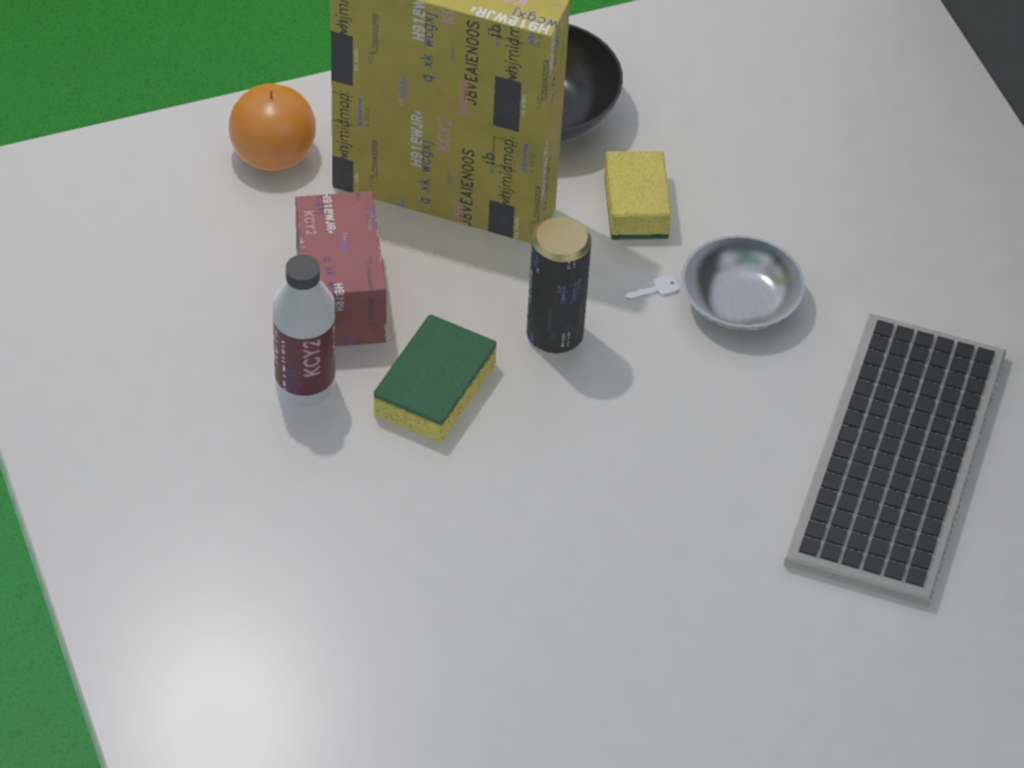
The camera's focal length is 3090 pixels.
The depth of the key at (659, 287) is 9 feet.
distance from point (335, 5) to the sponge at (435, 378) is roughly 1 foot
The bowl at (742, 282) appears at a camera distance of 9 feet.
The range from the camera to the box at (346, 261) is 9 feet.
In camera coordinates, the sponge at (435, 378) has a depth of 9 feet.
